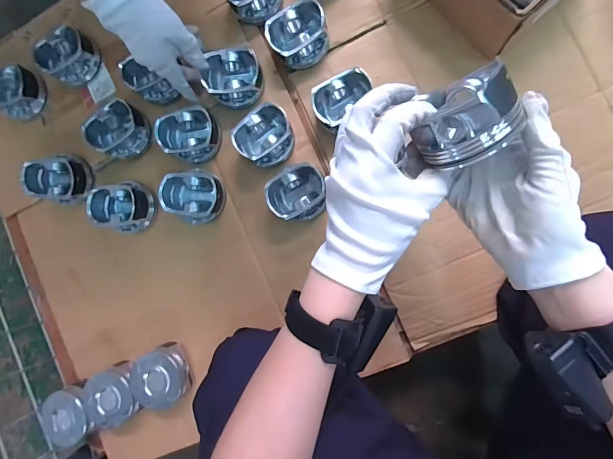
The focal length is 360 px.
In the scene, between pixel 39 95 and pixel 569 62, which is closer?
pixel 569 62

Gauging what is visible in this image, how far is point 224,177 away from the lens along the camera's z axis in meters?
0.51

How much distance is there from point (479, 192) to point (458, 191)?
0.02 meters

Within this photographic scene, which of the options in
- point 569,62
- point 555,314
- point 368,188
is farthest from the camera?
point 569,62

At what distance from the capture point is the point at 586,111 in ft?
1.44

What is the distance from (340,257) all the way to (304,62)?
0.32 m

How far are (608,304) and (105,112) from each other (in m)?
0.59

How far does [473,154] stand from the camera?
0.883 ft

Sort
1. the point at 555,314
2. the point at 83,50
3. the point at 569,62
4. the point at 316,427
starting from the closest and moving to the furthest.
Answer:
1. the point at 555,314
2. the point at 316,427
3. the point at 569,62
4. the point at 83,50

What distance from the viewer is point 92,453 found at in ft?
1.80

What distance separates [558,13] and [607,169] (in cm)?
20.4

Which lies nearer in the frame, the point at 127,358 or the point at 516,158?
the point at 516,158

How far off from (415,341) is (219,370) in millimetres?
248

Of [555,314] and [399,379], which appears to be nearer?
[555,314]

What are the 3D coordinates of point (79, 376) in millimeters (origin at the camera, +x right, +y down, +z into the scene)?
(-337, 220, 539)

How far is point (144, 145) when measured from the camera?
527 mm

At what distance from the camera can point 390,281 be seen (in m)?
0.47

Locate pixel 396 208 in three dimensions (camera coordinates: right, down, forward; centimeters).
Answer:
(6.7, -1.6, 26.7)

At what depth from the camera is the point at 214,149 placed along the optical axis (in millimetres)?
511

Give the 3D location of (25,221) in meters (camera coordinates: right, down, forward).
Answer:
(-0.445, -0.013, 0.573)

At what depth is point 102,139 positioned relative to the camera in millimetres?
509

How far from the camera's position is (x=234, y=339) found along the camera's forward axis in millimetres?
426

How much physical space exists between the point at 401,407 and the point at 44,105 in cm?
79.0
